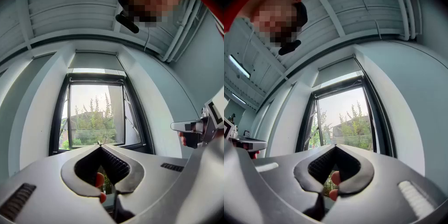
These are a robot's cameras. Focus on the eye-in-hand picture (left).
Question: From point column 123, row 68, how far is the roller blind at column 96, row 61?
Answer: 38.8cm

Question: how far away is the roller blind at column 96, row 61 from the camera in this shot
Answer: 82.1cm

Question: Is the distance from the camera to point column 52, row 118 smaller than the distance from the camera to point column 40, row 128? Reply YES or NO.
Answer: NO

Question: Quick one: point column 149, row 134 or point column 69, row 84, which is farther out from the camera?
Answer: point column 69, row 84

